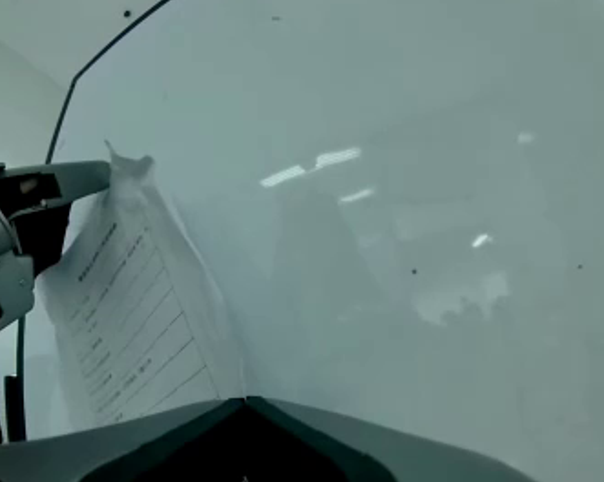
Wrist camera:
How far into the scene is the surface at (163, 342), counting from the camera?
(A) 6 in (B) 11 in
A
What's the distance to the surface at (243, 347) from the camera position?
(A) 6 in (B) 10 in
A
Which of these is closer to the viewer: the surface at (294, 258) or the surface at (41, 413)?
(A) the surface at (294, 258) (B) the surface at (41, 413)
A
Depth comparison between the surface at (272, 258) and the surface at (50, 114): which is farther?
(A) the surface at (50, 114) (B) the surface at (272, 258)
A
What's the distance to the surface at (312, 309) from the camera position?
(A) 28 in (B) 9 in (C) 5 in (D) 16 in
C
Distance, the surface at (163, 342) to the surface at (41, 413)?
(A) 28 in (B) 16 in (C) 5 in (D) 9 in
D
